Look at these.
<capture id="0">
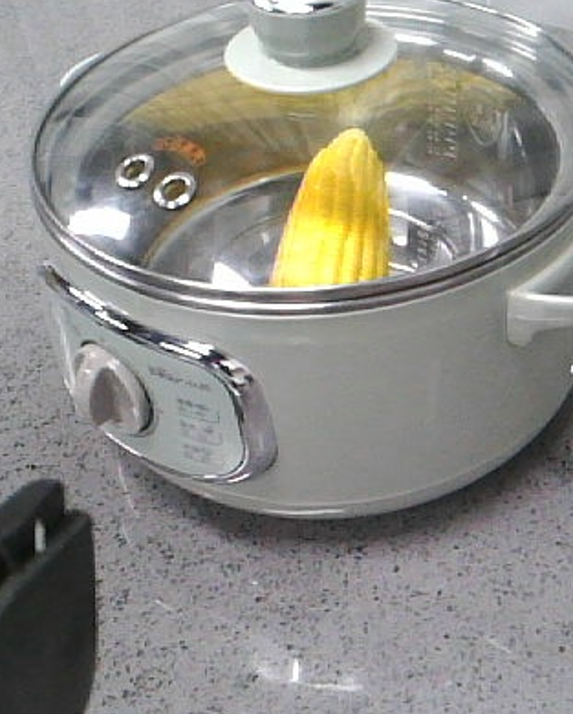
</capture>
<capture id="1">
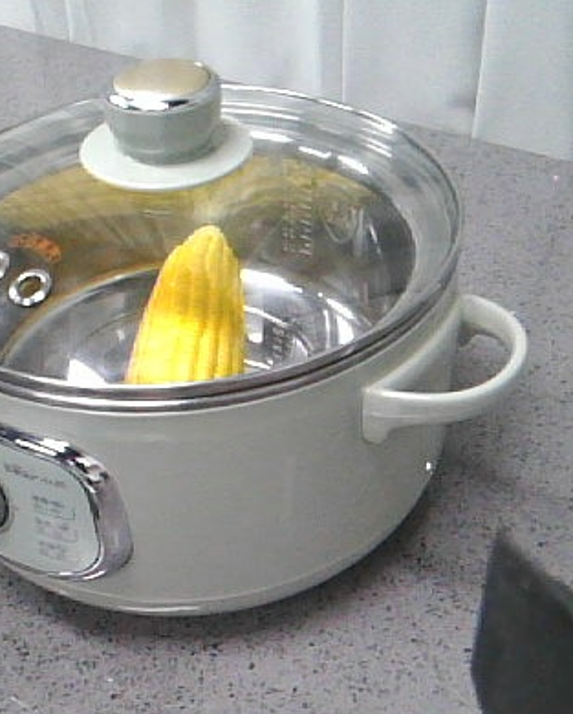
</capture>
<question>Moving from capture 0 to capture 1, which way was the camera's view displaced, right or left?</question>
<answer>right</answer>
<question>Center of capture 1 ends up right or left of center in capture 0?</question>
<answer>right</answer>
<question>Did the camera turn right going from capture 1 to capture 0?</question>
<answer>no</answer>
